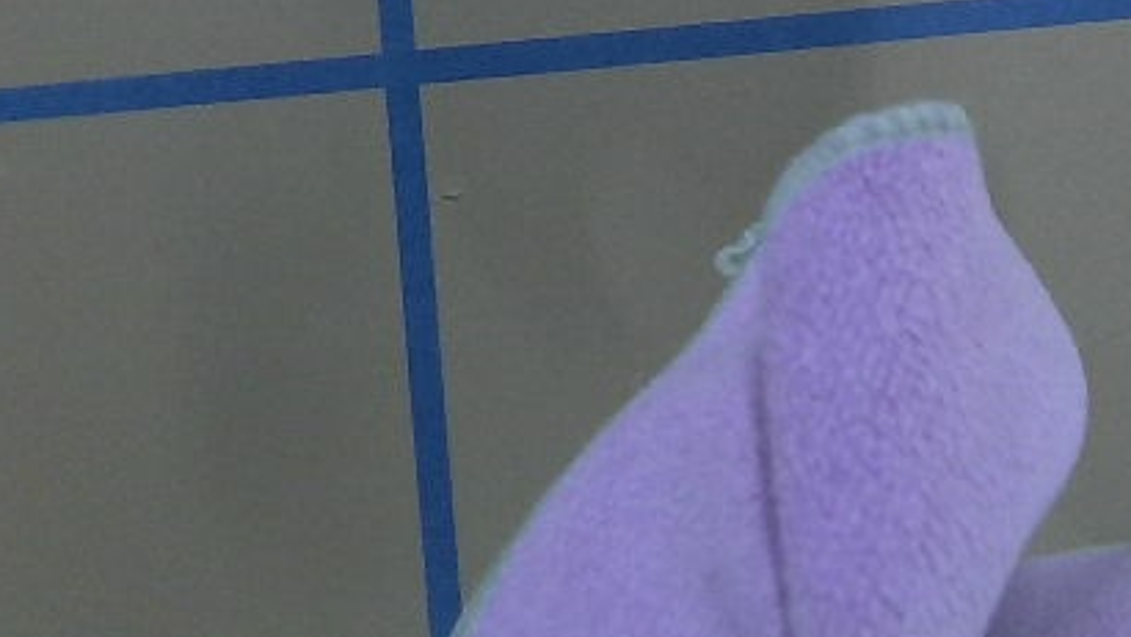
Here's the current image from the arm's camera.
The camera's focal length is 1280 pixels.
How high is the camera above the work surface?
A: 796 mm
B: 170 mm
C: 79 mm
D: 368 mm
D

